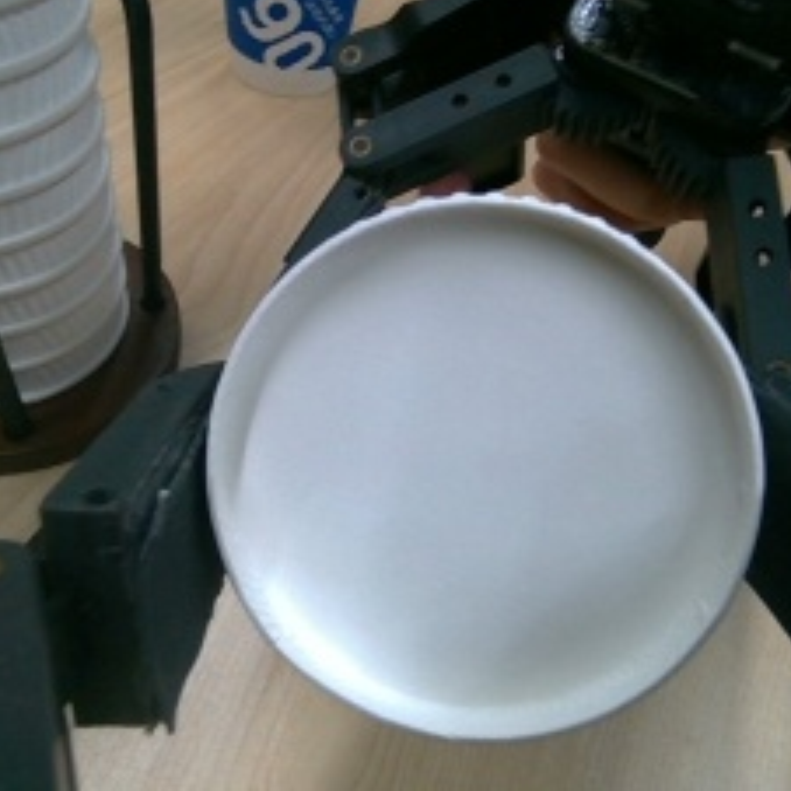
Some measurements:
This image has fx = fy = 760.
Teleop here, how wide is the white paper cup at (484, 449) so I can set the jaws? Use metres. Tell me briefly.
It's about 0.057 meters across.
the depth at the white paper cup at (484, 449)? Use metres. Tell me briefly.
Depth: 0.081 meters.
